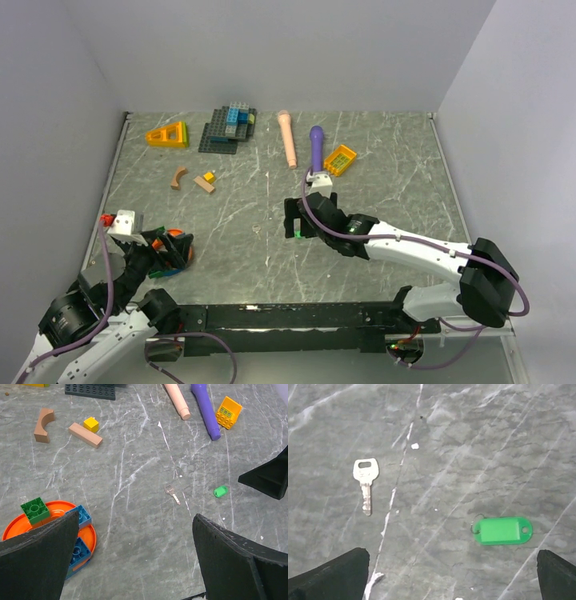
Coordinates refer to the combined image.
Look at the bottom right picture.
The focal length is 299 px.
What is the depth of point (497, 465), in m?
0.254
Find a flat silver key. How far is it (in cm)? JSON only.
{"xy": [365, 484], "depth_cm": 28.0}
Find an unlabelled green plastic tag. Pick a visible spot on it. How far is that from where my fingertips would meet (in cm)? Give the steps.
Where the fingertips would meet: pixel (450, 555), depth: about 14.9 cm
Unlabelled green plastic tag: pixel (502, 530), depth: about 24.7 cm
Ahead = object depth - fingertip depth = 24.7 - 14.9 = 9.8 cm
Right of the fingertips: about 3.9 cm
Down from the fingertips: about -0.8 cm
Distance = sqrt(ahead^2 + right^2 + down^2) = sqrt(9.8^2 + 3.9^2 + (-0.8)^2) = 10.6 cm
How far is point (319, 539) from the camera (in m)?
0.291
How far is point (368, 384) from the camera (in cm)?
28.1
